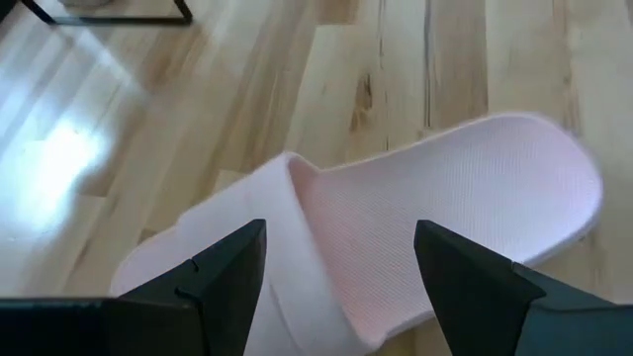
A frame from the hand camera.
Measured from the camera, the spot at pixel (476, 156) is 16.0 centimeters away.
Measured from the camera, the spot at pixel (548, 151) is 15.1 centimeters away.
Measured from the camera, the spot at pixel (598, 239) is 16.1 centimeters away.
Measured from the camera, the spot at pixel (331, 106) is 23.3 centimeters away.
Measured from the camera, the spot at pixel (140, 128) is 26.4 centimeters away.
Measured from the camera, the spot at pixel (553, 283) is 6.5 centimeters away.
